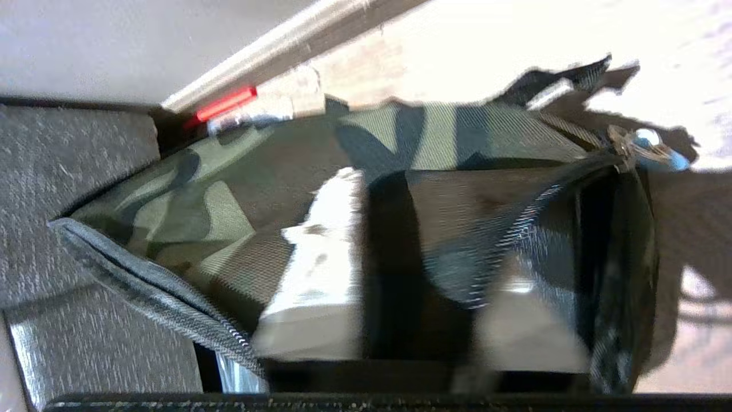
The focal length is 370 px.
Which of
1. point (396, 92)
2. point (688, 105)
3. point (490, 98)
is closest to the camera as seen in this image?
point (688, 105)

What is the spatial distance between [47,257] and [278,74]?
0.387 metres

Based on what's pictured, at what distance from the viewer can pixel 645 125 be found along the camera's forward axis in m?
0.287

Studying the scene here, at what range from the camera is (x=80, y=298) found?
0.518 m

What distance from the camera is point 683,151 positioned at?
275 millimetres

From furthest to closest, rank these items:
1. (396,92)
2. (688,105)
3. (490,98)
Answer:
1. (396,92)
2. (490,98)
3. (688,105)

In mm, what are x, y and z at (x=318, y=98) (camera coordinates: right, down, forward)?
(-68, -149, 503)

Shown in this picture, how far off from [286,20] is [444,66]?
0.179 meters

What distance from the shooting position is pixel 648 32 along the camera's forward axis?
277 mm

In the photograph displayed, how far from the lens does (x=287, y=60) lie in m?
0.484

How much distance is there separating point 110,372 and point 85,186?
10.78 inches

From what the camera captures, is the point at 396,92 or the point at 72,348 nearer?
the point at 396,92

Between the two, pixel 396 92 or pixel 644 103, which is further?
pixel 396 92

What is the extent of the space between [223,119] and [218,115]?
1.7 centimetres

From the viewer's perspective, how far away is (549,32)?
31.8cm

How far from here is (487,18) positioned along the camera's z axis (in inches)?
13.62

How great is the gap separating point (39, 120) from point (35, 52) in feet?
0.450

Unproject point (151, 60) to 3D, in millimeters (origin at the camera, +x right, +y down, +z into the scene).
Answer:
(-267, -182, 450)

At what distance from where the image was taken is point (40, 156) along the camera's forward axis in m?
0.473

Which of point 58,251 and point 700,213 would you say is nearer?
point 700,213

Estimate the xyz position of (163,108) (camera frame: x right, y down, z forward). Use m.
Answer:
(-0.344, -0.168, 0.617)

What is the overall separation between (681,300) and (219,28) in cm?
50.1

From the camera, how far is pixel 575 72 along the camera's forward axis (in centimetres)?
30.1
